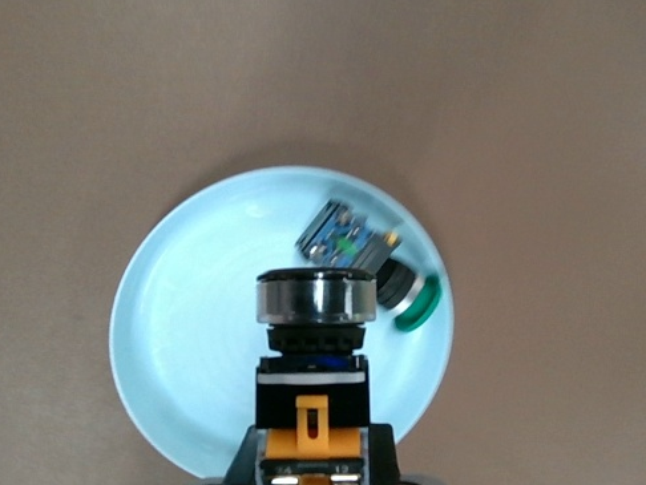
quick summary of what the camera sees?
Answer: A pale blue round plate on a brown surface holds a green-capped push-button switch, with another black and silver push-button switch with an orange part in the foreground.
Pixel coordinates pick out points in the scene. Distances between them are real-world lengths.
From the point at (x=497, y=133), how far is the point at (x=157, y=249)? Roughly is fine. Answer in a sentence.
Answer: The direct distance between the point at (x=497, y=133) and the point at (x=157, y=249) works out to 0.20 m.
What's the camera depth reading for the blue plate at (x=189, y=334)? Roughly is fine. Answer in a sentence.
Answer: Relative to the camera, the blue plate at (x=189, y=334) sits at a depth of 0.28 m.
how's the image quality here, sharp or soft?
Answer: It's a bit soft and grainy, but the main objects are still easy to make out.
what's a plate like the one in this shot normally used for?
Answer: serving or holding food
